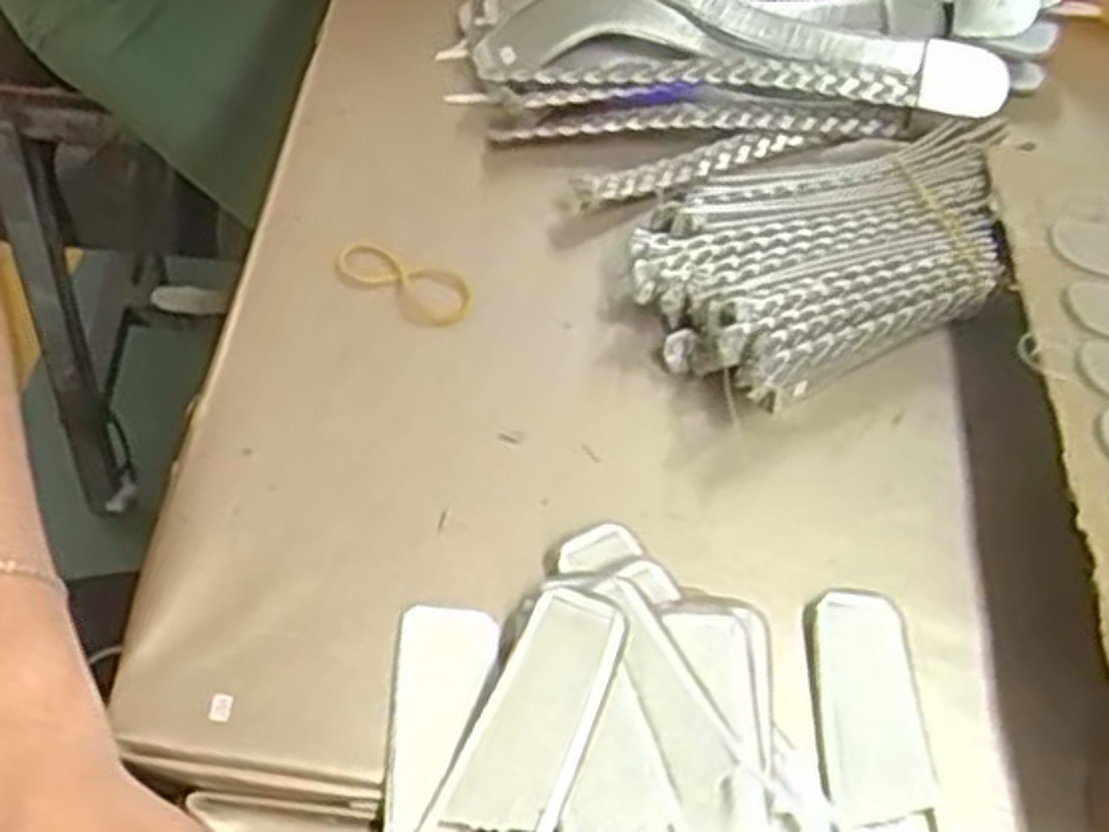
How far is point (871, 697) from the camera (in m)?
0.349
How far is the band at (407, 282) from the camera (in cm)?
42.7
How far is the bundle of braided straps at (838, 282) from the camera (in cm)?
43.8
